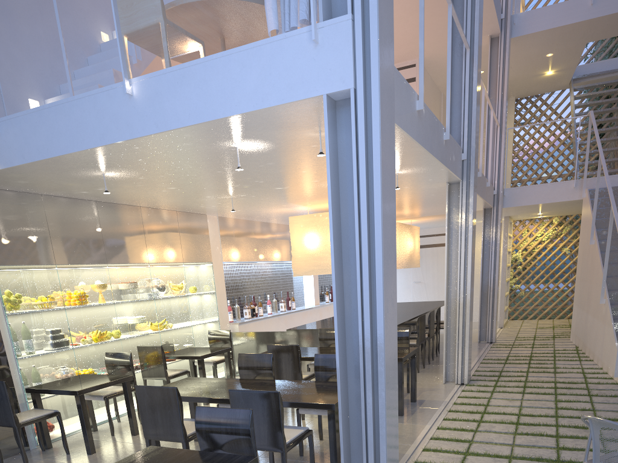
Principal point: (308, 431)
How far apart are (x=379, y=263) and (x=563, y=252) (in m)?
5.82

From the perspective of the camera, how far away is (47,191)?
2.41 m

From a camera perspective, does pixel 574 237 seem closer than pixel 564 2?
No

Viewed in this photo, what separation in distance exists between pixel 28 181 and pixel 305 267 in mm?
1926

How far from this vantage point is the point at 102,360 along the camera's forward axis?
2892mm

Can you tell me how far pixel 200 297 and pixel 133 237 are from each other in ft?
2.31

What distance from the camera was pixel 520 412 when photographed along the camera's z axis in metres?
2.58

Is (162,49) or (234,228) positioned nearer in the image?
(162,49)

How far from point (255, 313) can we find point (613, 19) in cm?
374

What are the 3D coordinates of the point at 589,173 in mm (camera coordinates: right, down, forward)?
(2617, -2402, 4635)

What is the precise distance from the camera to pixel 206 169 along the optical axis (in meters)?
2.18

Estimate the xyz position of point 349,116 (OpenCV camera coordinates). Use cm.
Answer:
(12, -89, 141)

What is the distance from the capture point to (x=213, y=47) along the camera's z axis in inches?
84.0

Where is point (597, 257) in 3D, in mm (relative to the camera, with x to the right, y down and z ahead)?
(2154, -1298, 3704)

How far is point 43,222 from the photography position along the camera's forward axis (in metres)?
2.49

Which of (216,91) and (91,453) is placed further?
(91,453)

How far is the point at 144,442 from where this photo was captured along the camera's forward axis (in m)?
2.52

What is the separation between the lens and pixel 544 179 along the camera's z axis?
19.7 feet

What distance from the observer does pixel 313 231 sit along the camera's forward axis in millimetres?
3562

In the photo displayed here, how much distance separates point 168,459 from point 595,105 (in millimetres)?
6183

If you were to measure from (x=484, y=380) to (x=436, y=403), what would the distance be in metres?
0.67

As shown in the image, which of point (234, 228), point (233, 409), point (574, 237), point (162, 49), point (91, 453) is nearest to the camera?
point (233, 409)

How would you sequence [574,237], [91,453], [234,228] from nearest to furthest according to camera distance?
[91,453] → [234,228] → [574,237]
